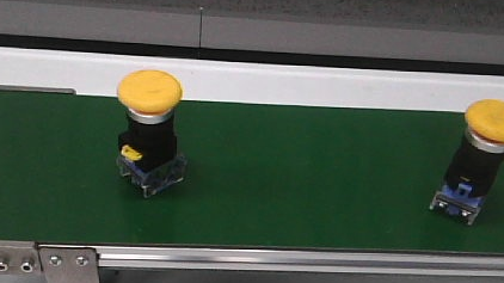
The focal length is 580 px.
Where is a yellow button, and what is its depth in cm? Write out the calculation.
Position in the image: (145, 91)
Endpoints: (117, 92), (182, 92)
Size in the image = 182 - 117 = 65 px
Real size ≈ 3.7 cm
Distance = focal length × real size / size in the image = 580 × 3.7 / 65 = 33.0 cm
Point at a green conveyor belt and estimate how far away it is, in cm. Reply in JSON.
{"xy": [282, 177], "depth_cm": 40.8}
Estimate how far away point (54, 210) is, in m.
0.37
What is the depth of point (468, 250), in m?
0.38
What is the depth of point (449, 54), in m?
0.63
